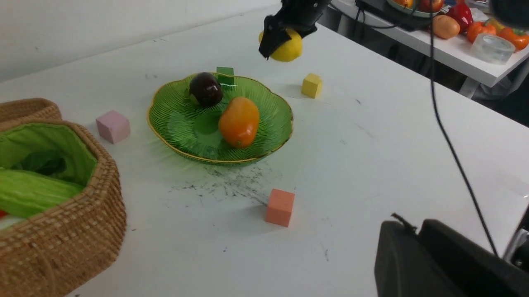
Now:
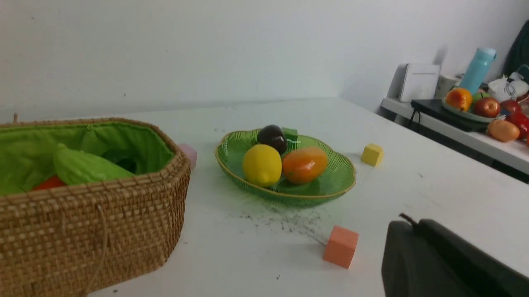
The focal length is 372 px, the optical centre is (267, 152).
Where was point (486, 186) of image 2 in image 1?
[419, 103]
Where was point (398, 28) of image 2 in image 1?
out of view
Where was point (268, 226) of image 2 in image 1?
[212, 193]
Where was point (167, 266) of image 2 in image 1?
[120, 259]
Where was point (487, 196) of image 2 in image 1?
[419, 116]
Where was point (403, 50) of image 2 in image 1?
out of view
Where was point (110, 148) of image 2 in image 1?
[32, 150]
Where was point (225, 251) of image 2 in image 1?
[172, 229]
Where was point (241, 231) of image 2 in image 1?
[186, 204]
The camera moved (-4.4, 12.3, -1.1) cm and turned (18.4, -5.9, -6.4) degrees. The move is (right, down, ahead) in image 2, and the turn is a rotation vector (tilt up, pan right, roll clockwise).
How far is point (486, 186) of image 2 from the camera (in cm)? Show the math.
Same point in image 1: (419, 103)
Lens distortion: small
Without the rotation = (419, 103) rotated by (-18.4, 5.9, 6.4) degrees = (467, 245)
Disparity in y = 245 - 186 = 59 px
Pixels from centre = 245 - 152 = 93 px
Depth = (focal length * move down - pixels from centre * move ahead) / disparity = (372 * 12.3 - 93 * (-1.1)) / 59 = (4575.6 - (-102.3)) / 59 = 4677.9 / 59 = 79.3 cm
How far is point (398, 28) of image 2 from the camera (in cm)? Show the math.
Same point in image 1: out of view, so can't triangulate
Depth by eye ≈ 116.9 cm
